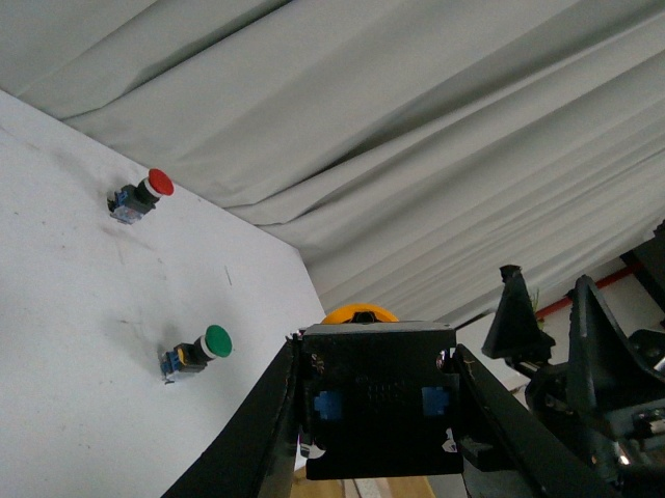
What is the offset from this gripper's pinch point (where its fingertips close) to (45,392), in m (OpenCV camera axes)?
(-0.241, 0.090, 0.228)

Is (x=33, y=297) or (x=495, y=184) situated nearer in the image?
(x=33, y=297)

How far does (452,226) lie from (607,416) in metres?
0.952

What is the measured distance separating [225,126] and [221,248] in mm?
223

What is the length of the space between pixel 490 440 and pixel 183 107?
56.0 centimetres

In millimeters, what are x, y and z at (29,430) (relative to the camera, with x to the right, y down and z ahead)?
(-227, 131, 306)

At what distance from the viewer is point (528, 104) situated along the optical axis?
0.782m

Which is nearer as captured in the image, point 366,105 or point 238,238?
point 366,105

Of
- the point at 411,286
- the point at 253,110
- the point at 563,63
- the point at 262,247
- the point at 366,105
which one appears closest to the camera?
the point at 253,110

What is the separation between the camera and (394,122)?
0.729 metres

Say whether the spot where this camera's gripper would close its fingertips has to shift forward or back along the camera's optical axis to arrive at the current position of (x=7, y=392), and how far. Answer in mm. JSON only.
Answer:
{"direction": "forward", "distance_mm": 204}

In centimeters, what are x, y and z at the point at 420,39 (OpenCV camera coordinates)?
(12.3, -30.5, 58.2)

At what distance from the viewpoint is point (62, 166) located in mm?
474

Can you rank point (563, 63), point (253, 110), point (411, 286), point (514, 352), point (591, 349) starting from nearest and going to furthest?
1. point (591, 349)
2. point (514, 352)
3. point (253, 110)
4. point (563, 63)
5. point (411, 286)

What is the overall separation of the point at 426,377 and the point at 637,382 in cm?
19.5

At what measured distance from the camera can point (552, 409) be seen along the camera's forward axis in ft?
0.849

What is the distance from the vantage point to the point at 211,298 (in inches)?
24.15

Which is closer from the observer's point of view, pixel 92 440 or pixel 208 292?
pixel 92 440

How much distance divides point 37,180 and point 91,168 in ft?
0.301

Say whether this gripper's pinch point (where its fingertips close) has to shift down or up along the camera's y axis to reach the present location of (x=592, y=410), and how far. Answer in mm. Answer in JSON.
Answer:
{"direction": "down", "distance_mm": 58}

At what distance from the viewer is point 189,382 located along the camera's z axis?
18.96 inches

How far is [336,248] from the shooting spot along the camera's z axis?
42.30 inches

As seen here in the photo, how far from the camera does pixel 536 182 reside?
1.065 meters

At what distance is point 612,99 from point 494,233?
48.8 centimetres

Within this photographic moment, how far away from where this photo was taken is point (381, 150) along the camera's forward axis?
29.95 inches

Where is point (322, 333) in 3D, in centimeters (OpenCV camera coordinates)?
(-0.2, 1.7, 8.8)

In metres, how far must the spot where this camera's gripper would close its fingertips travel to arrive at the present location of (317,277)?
1.020
